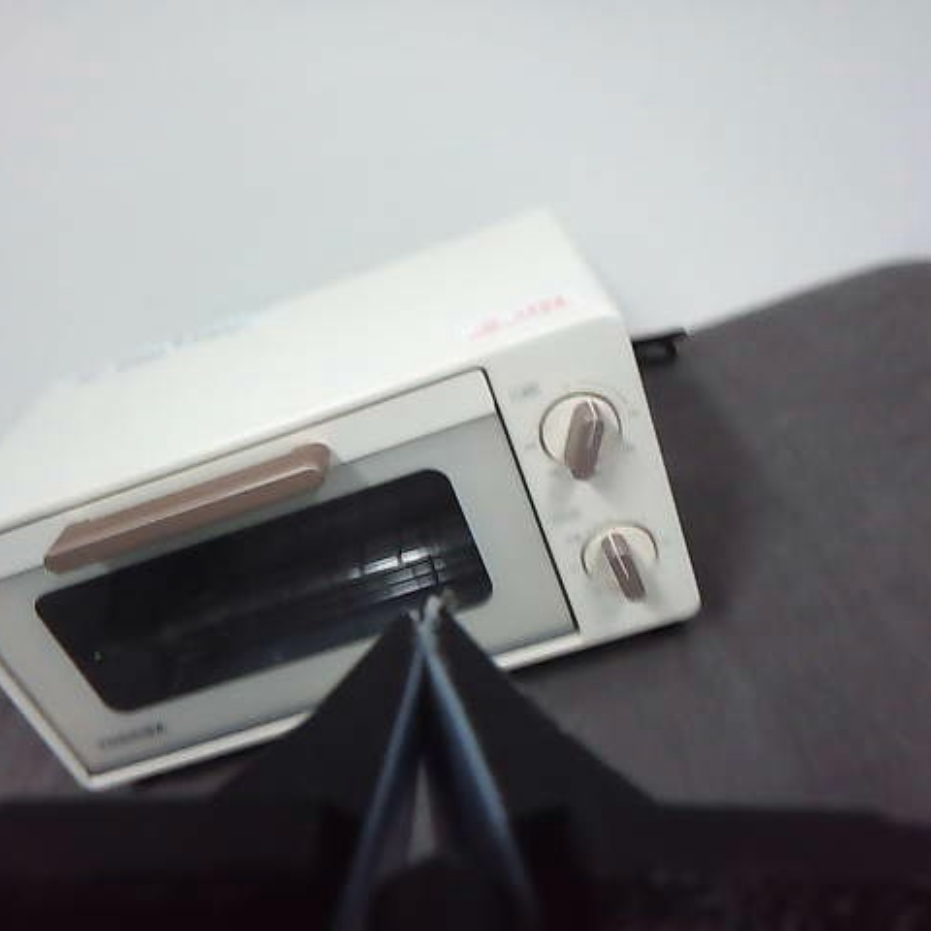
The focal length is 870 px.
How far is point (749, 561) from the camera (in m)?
0.514
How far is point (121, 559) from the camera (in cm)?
42.7
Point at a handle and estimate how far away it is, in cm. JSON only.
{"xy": [101, 538], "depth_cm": 38.8}
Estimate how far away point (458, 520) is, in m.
0.425
